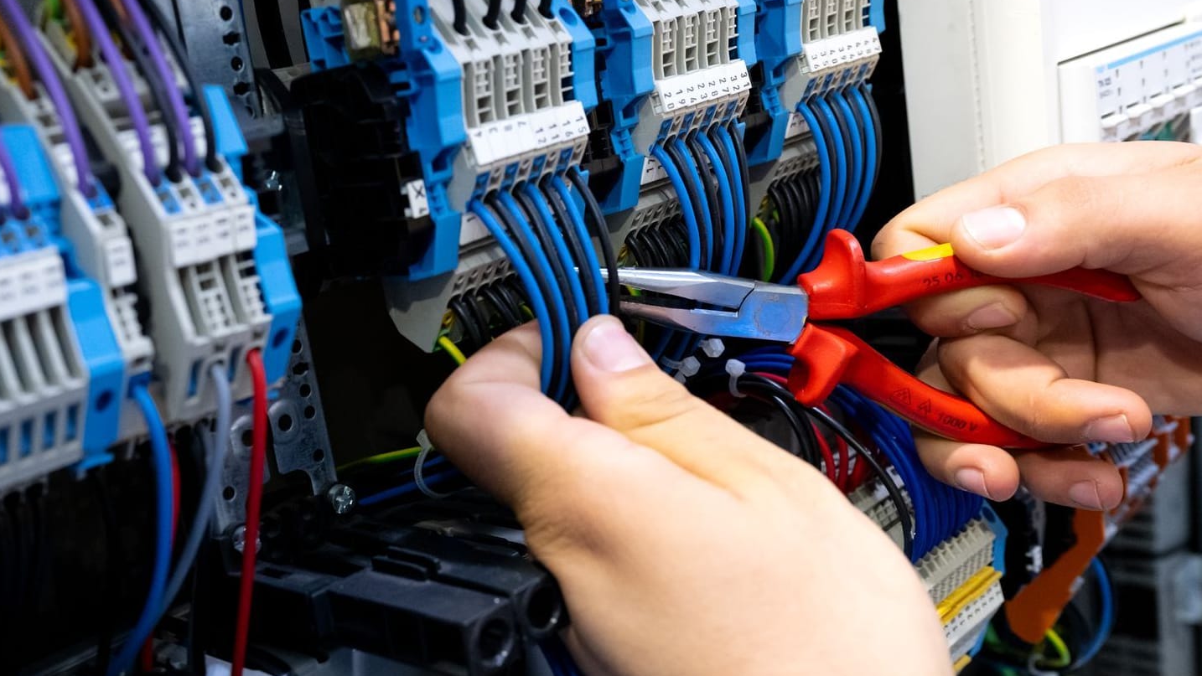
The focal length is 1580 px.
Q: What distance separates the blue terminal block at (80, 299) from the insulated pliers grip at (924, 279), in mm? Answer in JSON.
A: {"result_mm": 296}
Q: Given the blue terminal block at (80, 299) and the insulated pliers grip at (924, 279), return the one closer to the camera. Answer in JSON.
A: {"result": "blue terminal block"}
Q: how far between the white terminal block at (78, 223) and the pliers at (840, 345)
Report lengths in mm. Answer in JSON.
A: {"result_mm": 269}
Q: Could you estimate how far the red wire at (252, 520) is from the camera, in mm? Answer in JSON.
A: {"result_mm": 454}
